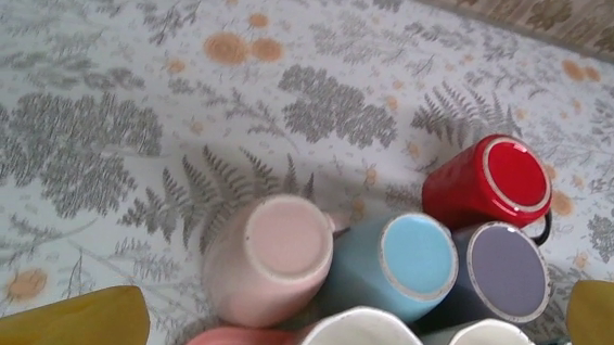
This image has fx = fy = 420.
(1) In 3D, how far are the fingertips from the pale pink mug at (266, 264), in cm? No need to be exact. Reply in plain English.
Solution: The gap from the gripper tips to the pale pink mug at (266, 264) is around 15 cm.
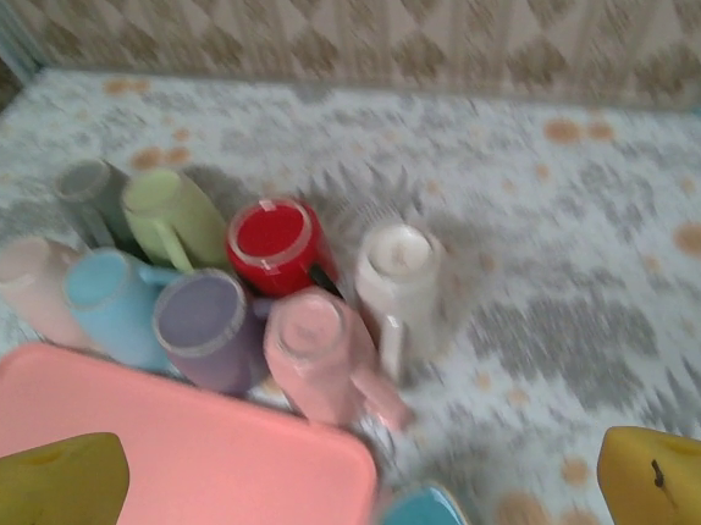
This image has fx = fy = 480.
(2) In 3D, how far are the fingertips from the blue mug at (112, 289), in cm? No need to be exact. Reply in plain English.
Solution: The gap from the gripper tips to the blue mug at (112, 289) is around 33 cm.
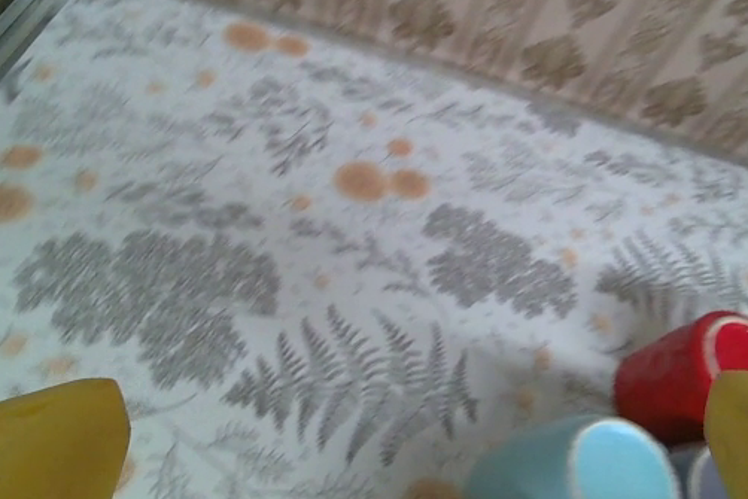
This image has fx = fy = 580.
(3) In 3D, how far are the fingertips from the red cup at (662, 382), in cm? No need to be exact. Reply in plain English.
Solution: The gap from the gripper tips to the red cup at (662, 382) is around 33 cm.
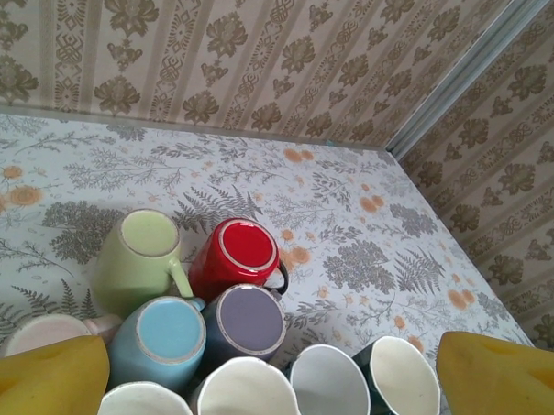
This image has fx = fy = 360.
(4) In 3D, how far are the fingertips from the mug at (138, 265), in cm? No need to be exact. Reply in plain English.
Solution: The gap from the gripper tips to the mug at (138, 265) is around 25 cm.
